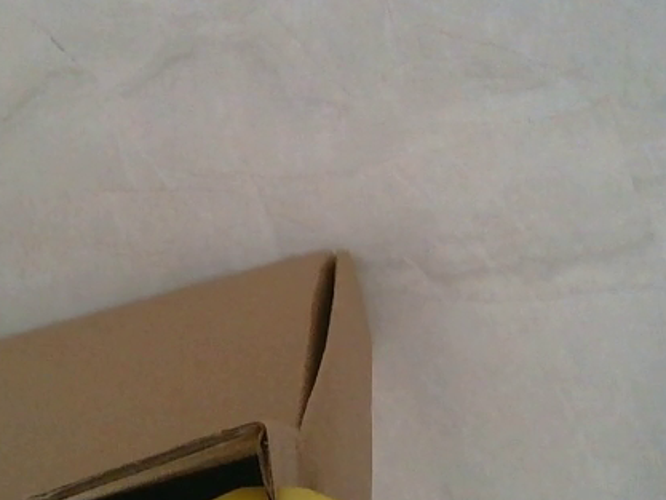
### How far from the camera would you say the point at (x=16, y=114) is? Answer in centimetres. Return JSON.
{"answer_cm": 30.0}

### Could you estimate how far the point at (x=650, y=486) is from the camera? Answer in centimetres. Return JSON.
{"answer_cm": 27.7}

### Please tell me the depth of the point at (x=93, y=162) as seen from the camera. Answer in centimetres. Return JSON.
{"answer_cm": 29.7}

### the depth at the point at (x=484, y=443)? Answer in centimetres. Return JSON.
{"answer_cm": 28.3}

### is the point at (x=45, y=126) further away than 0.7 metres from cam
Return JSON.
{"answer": false}

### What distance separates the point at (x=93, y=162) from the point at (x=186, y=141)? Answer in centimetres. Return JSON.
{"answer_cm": 4.8}

